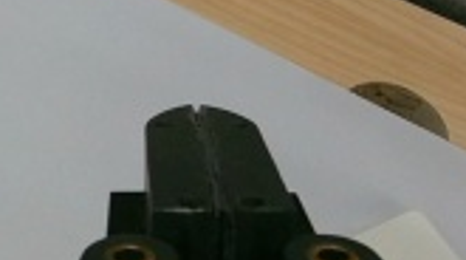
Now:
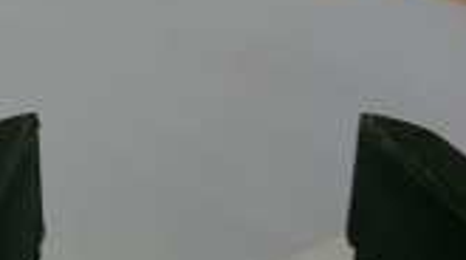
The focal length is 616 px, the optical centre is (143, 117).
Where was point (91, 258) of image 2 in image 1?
out of view
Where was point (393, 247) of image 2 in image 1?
on the gripper
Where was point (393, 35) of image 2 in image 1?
[247, 102]
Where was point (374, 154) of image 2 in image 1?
on the gripper
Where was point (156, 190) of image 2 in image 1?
out of view
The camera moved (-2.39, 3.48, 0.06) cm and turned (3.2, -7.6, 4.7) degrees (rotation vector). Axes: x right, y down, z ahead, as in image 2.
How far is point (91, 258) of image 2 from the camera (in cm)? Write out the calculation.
In image 1: out of view, so can't triangulate
Depth ≈ 18.8 cm
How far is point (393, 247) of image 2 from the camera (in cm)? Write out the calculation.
In image 1: it moves with the camera, so can't triangulate
Depth ≈ 9.0 cm
